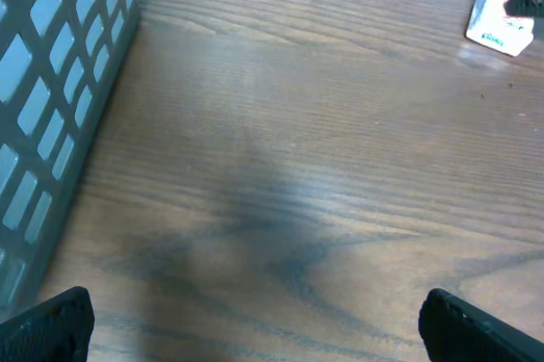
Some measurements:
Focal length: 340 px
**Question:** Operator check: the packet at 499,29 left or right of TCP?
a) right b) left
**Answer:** a) right

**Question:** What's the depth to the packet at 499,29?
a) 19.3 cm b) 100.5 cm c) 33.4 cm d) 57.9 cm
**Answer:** c) 33.4 cm

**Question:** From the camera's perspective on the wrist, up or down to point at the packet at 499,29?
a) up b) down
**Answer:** a) up

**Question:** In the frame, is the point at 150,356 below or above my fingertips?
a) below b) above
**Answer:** a) below

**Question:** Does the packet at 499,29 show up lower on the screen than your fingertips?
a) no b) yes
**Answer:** a) no

